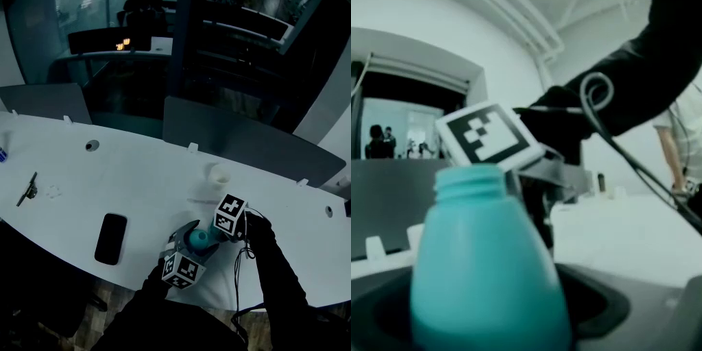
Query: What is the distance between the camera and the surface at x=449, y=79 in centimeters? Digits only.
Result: 84.1
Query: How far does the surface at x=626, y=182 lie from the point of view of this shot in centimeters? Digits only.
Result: 158.4
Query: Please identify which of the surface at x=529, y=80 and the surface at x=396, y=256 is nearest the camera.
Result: surface at x=396, y=256
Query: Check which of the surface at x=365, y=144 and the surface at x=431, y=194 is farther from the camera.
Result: surface at x=365, y=144
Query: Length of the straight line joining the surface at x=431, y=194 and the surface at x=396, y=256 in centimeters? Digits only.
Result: 19.0
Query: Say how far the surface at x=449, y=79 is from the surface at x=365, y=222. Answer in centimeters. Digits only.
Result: 103.1
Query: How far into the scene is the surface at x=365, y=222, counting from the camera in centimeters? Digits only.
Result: 19.2
